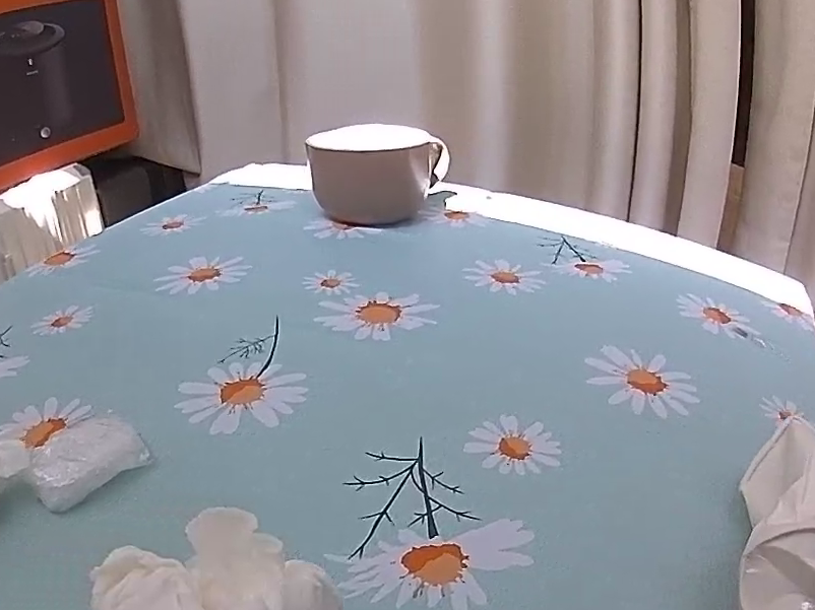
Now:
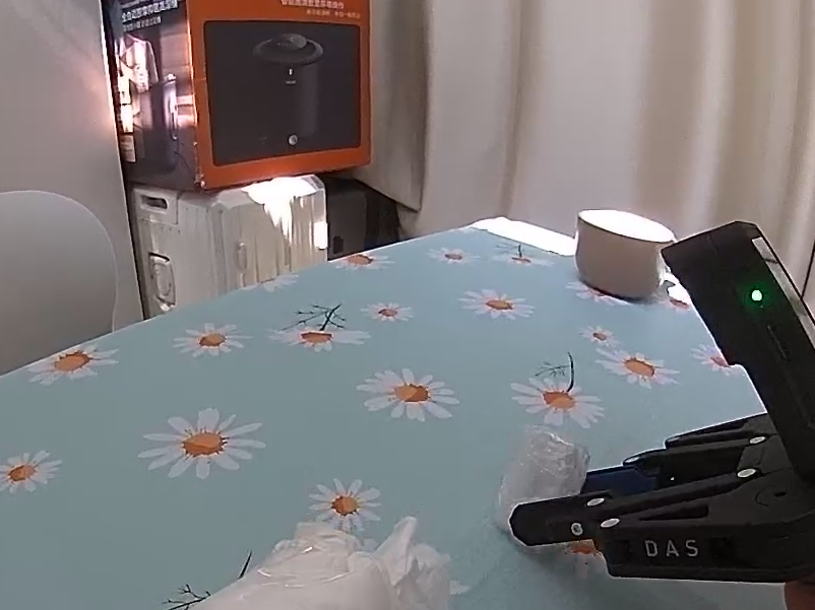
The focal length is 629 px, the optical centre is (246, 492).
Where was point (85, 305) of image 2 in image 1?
out of view
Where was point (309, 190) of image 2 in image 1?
[72, 180]
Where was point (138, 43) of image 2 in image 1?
out of view
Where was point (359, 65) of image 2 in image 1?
[109, 37]
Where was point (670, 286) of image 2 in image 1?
[447, 196]
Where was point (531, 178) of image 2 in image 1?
[305, 111]
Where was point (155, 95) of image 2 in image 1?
out of view
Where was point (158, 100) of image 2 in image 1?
out of view
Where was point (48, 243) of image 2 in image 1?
out of view
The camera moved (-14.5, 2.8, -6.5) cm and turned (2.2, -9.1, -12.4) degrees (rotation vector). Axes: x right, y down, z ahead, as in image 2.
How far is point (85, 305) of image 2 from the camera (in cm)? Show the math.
In image 1: out of view, so can't triangulate
Estimated depth ≈ 81.3 cm
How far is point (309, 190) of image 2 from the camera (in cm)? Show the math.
In image 1: (72, 180)
Lens distortion: too large to triangulate
Estimated depth ≈ 108.3 cm
